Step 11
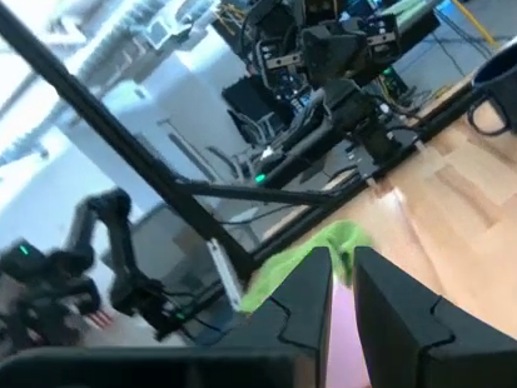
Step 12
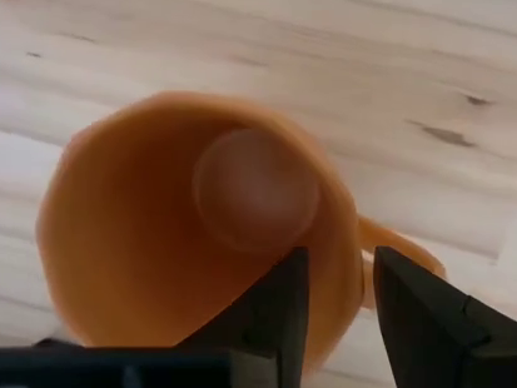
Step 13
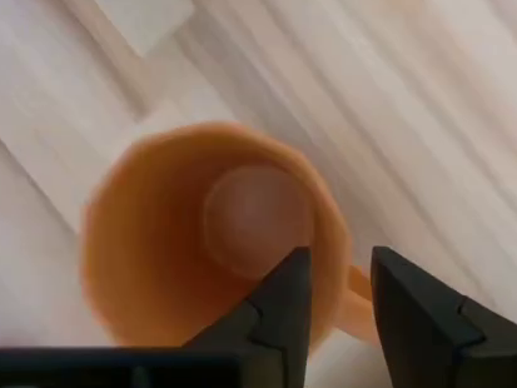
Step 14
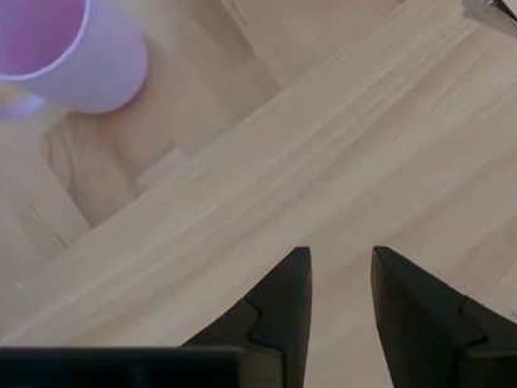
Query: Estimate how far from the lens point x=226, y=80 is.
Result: 1.0 ft.
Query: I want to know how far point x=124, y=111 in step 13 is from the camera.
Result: 0.8 ft.
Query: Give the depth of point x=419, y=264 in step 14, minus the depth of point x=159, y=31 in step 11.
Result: -14.5 ft.
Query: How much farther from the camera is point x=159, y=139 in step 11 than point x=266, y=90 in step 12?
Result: 15.1 ft.
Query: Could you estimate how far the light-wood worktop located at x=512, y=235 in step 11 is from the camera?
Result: 1.2 ft.
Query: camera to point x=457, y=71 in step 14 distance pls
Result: 0.8 ft.
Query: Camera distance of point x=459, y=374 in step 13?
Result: 0.2 ft.
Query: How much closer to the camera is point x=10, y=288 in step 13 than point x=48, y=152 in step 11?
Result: 14.1 ft.
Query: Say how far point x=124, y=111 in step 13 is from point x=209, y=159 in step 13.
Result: 0.2 ft.
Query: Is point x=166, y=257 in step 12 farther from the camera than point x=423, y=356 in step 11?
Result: Yes.
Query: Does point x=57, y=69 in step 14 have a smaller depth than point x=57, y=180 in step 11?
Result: Yes.
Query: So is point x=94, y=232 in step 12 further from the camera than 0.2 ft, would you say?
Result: Yes.
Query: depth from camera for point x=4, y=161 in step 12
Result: 0.8 ft.
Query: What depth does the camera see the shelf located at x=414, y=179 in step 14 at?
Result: 0.8 ft.
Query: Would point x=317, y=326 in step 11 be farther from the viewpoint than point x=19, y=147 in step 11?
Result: No.
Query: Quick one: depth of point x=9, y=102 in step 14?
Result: 1.2 ft.
